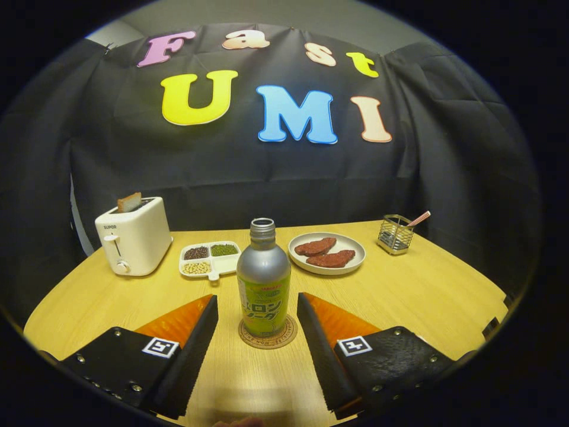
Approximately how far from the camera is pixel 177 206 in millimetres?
636

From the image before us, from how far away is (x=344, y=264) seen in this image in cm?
41.8

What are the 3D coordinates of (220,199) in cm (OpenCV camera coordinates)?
(-23.1, -5.9, 67.3)

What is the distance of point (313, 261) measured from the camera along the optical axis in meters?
0.42

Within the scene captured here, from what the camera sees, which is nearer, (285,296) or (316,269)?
(285,296)

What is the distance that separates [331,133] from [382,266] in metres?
0.61

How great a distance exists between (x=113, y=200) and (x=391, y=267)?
3.211 ft

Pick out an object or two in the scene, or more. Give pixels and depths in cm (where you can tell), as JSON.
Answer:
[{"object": "round coaster", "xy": [273, 343], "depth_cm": 21.0}, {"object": "white toaster", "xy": [133, 236], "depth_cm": 29.9}, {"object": "small wire holder", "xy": [395, 234]}, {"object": "white plate", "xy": [327, 254], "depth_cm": 46.2}, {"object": "bench", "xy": [407, 290], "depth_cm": 31.9}]

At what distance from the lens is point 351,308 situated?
0.951 ft

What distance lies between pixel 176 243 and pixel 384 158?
95.8 cm

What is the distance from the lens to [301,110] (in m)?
0.69

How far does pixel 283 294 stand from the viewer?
7.40 inches

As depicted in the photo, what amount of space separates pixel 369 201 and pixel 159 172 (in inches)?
34.94

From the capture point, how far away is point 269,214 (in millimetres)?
734

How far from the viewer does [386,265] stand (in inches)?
16.72

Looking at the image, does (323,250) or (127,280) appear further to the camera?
(323,250)

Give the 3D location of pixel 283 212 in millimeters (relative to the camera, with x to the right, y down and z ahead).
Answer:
(-5, -4, 748)

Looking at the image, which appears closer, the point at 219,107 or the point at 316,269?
the point at 316,269
